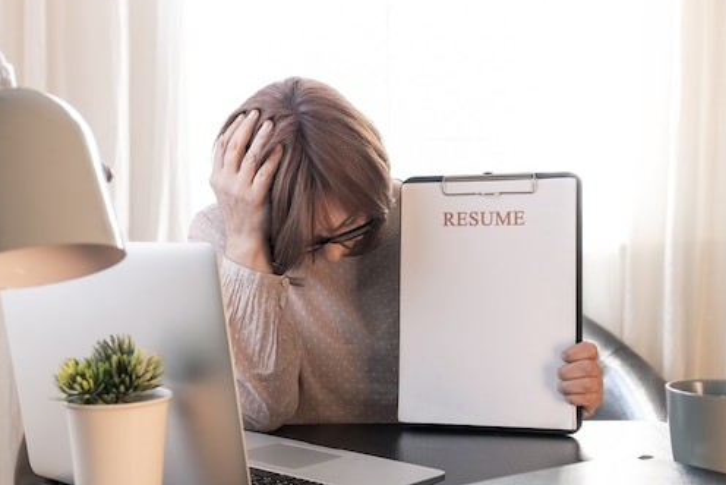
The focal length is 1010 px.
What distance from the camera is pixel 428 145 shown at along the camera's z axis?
6.79 feet

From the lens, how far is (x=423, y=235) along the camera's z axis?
4.12 feet

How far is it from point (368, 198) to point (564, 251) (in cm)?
29

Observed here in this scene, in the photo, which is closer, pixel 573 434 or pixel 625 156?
pixel 573 434

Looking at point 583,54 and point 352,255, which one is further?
point 583,54

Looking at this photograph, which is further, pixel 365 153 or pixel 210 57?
pixel 210 57

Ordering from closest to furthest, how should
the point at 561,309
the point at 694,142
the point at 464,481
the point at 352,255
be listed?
the point at 464,481 → the point at 561,309 → the point at 352,255 → the point at 694,142

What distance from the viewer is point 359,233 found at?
142 cm

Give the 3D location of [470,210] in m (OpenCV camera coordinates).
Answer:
(0.13, -0.04, 1.24)

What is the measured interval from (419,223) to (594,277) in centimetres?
89

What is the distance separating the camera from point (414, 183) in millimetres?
1269

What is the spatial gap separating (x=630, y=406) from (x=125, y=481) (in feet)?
3.37

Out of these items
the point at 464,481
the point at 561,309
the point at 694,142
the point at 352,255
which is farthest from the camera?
the point at 694,142

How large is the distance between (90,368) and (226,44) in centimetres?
145

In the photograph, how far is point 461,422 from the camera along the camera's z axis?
1.22m

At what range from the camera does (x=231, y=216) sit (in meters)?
1.39

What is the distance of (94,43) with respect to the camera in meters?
2.08

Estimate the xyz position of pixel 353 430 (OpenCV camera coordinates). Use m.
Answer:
(-0.01, 0.23, 1.24)

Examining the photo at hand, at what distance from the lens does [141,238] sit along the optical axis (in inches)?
82.9

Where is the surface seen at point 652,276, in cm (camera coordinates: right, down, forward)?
(58, 7, 203)

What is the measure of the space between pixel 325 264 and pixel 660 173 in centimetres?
79

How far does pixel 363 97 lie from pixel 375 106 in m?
0.03

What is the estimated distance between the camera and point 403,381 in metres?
1.25
